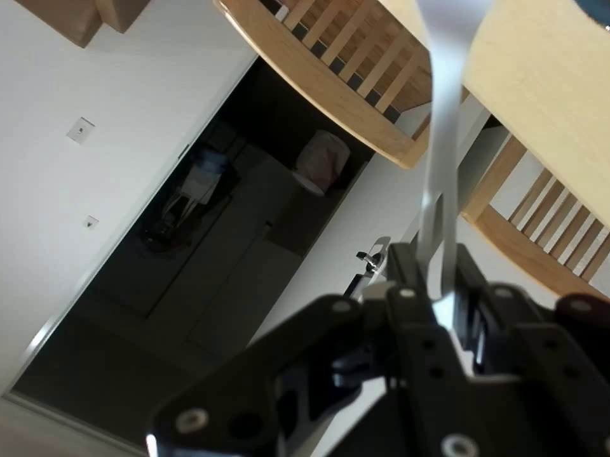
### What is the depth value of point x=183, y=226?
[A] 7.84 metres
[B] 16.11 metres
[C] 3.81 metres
C

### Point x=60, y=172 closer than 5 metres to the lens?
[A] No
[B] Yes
B

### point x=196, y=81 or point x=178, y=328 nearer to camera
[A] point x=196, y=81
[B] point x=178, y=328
A

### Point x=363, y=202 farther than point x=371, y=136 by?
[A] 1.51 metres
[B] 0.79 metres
A

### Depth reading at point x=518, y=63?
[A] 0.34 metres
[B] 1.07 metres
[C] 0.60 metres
C

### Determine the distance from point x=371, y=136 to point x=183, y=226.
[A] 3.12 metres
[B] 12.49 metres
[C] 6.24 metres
A

